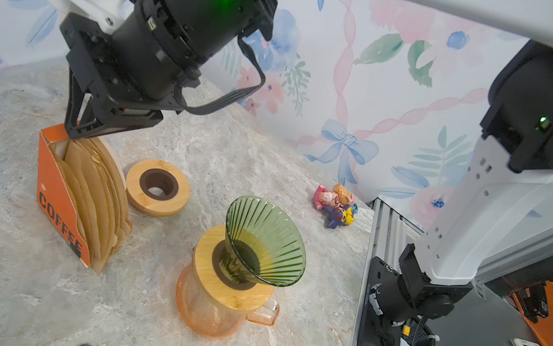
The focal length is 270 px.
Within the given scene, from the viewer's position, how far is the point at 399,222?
0.753m

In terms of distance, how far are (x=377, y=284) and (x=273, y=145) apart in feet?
1.192

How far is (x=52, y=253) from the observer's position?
0.284 meters

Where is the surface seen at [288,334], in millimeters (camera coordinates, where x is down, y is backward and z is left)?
(223, -387, -16)

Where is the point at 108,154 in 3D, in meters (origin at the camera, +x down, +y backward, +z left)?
(-0.022, -0.306, 0.207)

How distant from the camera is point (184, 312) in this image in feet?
1.041

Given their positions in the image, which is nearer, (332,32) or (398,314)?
(398,314)

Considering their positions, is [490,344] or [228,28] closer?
[228,28]

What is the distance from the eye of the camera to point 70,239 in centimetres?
29.1

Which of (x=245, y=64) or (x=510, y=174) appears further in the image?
(x=245, y=64)

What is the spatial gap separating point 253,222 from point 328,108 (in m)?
0.488

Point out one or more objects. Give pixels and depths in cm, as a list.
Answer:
- orange box (56, 189): 26.4 cm
- carafe (209, 316): 34.2 cm
- green ribbed dripper (271, 239): 30.4 cm

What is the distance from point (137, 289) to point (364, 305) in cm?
39.2

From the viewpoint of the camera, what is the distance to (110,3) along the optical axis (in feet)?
0.706

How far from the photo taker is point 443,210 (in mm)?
380

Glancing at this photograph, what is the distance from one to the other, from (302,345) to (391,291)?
185 mm

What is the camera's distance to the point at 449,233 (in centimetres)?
37.0

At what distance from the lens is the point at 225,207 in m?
0.481
